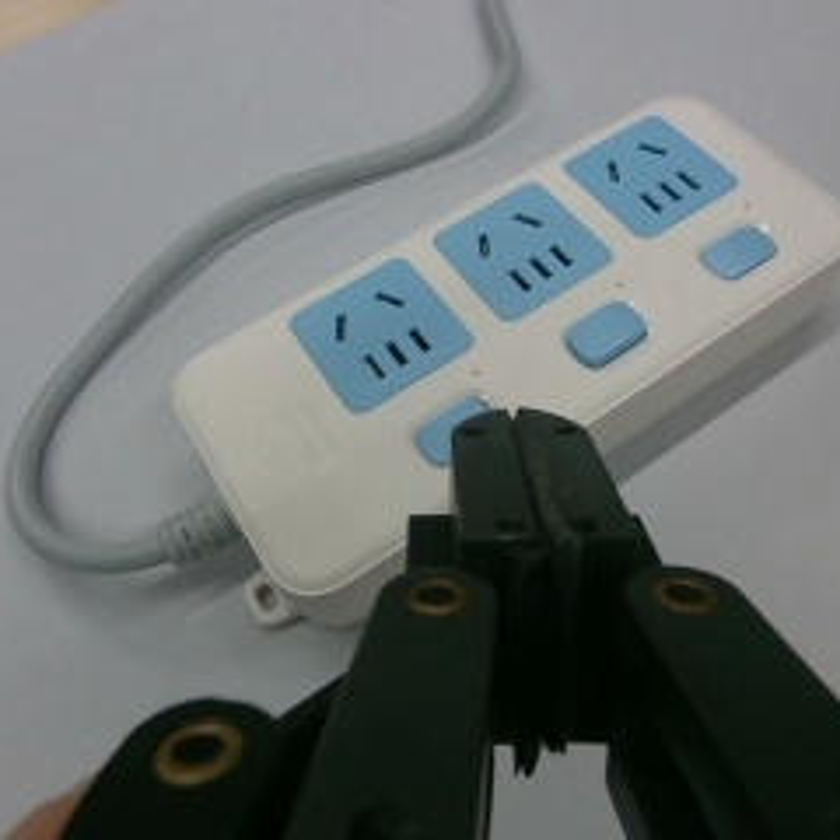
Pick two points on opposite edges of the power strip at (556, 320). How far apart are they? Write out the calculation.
Real size ≈ 16.5 cm
Edge pixels: (232, 515), (800, 175)
Size in the image = √((800 − 232)² + (515 − 175)²) = 662 px
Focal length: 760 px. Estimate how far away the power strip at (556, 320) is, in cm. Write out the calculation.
Distance = focal length × real size / size in the image = 760 × 16.5 / 662 = 18.9 cm
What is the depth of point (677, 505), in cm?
18.9
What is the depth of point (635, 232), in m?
0.191
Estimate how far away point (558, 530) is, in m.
0.081
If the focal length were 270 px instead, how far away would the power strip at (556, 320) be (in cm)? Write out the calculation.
Distance = focal length × real size / size in the image = 270 × 16.5 / 662 = 6.7 cm
